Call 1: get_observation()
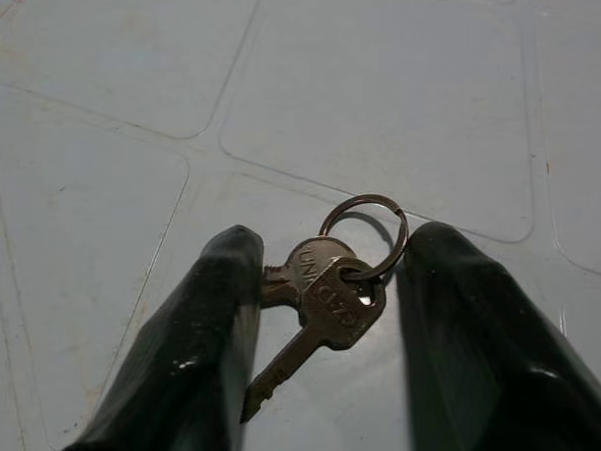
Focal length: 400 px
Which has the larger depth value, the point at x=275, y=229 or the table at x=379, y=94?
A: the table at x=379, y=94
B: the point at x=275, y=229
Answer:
A: the table at x=379, y=94
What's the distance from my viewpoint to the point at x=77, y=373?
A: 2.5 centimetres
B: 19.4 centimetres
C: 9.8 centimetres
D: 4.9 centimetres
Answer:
C: 9.8 centimetres
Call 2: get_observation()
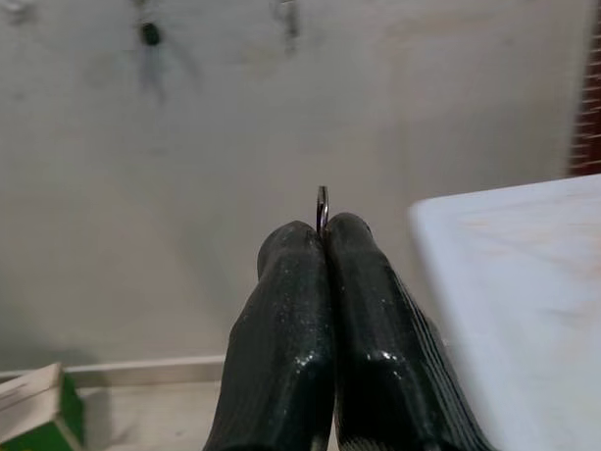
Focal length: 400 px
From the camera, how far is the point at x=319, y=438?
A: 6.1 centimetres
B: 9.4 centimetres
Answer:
A: 6.1 centimetres
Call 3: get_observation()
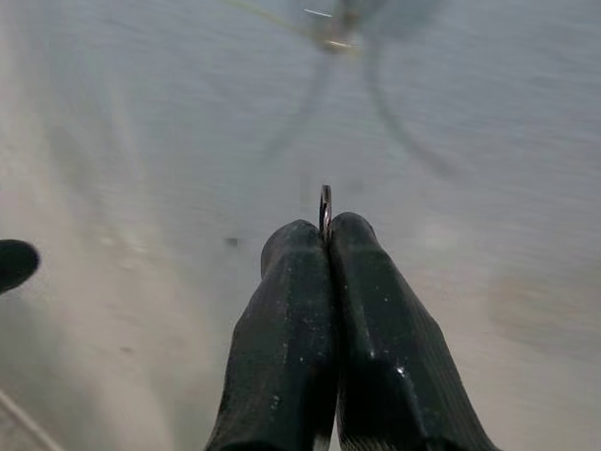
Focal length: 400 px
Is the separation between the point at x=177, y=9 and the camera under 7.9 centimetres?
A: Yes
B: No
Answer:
B: No
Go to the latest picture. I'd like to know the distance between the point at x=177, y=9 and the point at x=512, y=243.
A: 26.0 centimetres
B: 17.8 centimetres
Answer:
B: 17.8 centimetres
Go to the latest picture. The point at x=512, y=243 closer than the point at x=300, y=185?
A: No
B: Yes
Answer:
B: Yes
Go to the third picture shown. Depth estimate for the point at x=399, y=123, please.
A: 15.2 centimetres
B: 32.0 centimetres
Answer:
A: 15.2 centimetres
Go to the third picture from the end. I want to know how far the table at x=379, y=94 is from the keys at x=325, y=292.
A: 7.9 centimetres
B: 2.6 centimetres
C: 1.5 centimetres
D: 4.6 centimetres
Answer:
A: 7.9 centimetres
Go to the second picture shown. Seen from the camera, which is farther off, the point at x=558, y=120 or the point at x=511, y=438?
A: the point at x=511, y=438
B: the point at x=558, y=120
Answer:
B: the point at x=558, y=120
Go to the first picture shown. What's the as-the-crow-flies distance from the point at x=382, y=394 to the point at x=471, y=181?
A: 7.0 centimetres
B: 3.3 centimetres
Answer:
A: 7.0 centimetres
